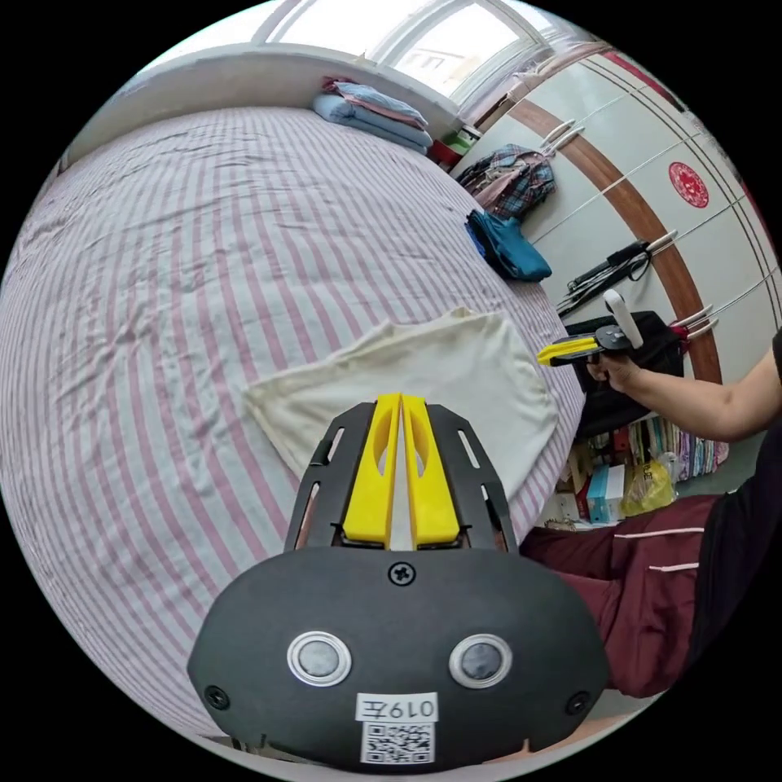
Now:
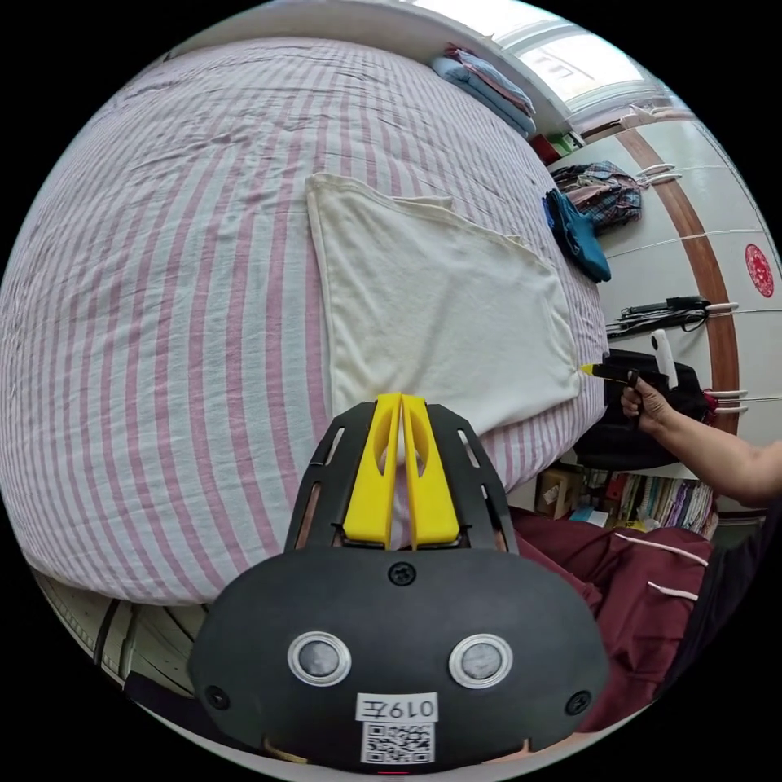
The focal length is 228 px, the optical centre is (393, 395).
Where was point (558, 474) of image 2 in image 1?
hidden
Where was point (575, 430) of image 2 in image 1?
[565, 447]
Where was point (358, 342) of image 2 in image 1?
hidden
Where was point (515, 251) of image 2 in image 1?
[464, 328]
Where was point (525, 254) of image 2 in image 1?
[475, 324]
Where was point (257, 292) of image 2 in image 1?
[270, 531]
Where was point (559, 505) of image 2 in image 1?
[575, 478]
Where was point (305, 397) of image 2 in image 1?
hidden
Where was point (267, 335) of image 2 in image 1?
hidden
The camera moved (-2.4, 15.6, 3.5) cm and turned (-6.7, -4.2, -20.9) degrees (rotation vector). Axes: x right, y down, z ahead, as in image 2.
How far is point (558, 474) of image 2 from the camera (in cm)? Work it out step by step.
In image 1: hidden, so can't triangulate
Estimated depth ≈ 137.0 cm
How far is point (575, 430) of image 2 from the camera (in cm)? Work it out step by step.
In image 1: (565, 447)
Lens distortion: too large to triangulate
Estimated depth ≈ 44.3 cm
